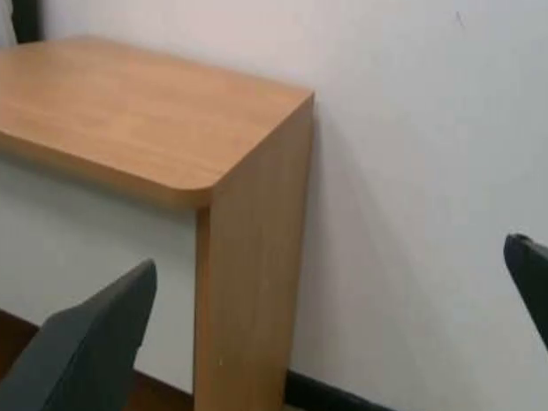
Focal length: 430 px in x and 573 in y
In this image, the depth of the surface at (x=57, y=286) is roughly 16.5in.
Relative to the camera, the surface at (x=451, y=73) sits at a depth of 22.0in.
The distance separating the surface at (x=24, y=26) and the surface at (x=166, y=51) is roughly 9.8in.
The surface at (x=166, y=51) sits 27.0in from the camera.
